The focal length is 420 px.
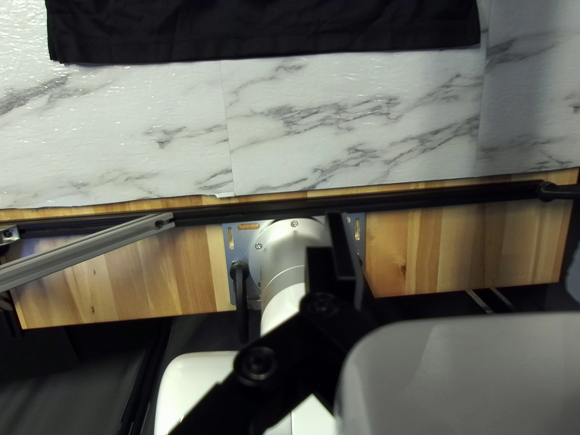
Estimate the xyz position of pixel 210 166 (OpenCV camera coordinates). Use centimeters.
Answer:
(-9.7, -6.2, 51.8)

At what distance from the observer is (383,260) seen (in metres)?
0.59

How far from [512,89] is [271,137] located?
29.5 centimetres

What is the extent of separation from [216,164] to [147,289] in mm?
202

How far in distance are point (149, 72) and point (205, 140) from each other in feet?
0.32

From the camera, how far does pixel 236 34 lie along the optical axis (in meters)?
0.47

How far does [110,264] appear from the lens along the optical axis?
1.838 ft

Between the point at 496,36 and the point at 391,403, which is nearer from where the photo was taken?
the point at 391,403

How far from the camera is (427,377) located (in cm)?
7.0

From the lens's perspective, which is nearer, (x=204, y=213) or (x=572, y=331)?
(x=572, y=331)

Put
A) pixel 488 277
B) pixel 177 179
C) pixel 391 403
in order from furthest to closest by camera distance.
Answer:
pixel 488 277 → pixel 177 179 → pixel 391 403

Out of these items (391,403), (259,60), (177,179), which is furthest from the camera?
(177,179)

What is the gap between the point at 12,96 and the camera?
0.47 m

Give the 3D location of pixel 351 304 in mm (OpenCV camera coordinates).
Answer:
(15, 22, 106)

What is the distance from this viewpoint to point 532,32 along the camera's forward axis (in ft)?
1.62

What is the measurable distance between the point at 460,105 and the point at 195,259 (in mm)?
388

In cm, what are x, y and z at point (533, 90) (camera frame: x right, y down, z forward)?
(29.3, -15.3, 51.6)

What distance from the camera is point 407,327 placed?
0.08m

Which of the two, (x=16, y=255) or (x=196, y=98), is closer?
(x=196, y=98)

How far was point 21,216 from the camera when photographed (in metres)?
0.52

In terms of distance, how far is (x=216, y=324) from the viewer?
1.12m

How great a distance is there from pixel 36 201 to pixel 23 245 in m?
0.06

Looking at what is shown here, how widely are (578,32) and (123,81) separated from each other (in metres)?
0.53
